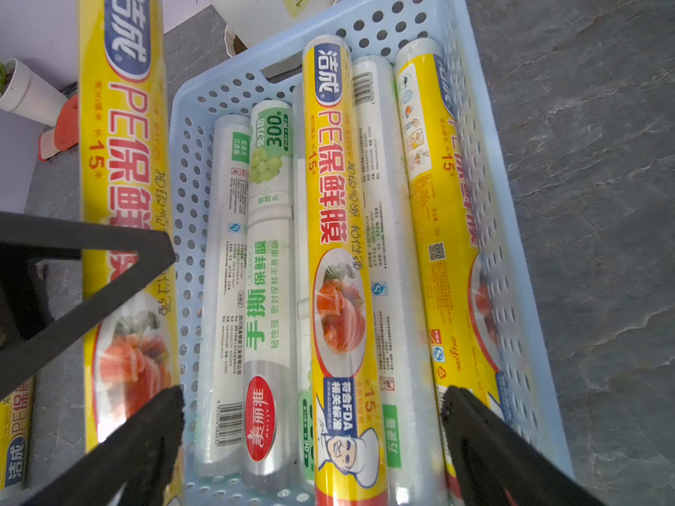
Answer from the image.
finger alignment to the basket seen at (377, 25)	right 5.1 centimeters and up 13.3 centimeters
